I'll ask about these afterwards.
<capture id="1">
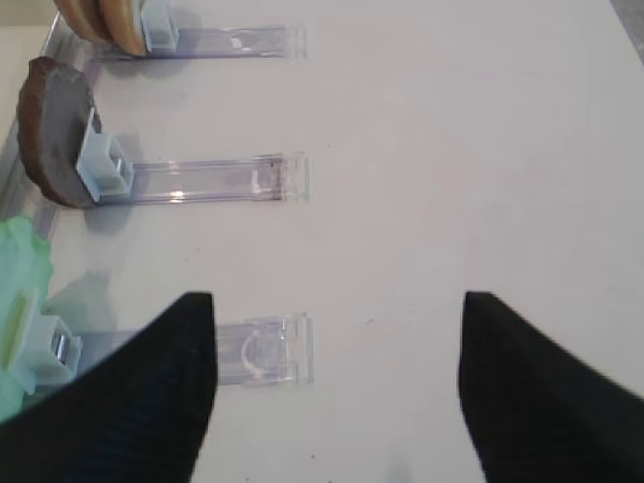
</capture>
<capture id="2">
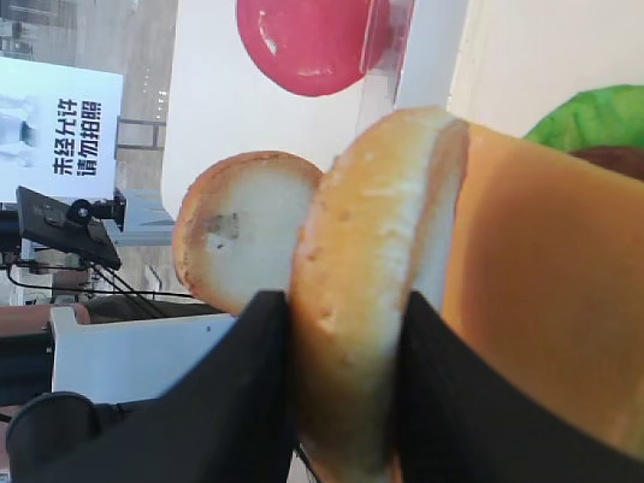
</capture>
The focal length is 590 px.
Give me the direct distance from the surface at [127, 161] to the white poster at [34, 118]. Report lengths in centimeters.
54.1 centimetres
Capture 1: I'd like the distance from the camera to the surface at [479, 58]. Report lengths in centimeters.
47.1 centimetres
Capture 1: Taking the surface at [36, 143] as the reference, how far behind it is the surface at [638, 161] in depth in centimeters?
8.6 centimetres
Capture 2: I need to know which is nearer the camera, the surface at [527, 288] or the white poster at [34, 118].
the surface at [527, 288]
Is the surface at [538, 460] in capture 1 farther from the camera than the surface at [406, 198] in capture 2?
no
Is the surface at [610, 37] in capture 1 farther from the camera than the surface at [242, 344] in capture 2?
yes
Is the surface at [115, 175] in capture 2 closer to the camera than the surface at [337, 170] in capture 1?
no
